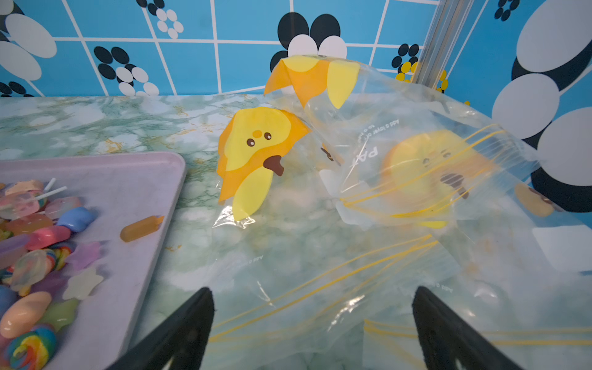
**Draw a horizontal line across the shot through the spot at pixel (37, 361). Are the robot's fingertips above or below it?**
Above

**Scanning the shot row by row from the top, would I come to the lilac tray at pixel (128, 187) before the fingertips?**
Yes

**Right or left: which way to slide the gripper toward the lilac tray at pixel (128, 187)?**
Left

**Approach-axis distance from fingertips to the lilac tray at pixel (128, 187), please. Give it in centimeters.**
~12.5 cm

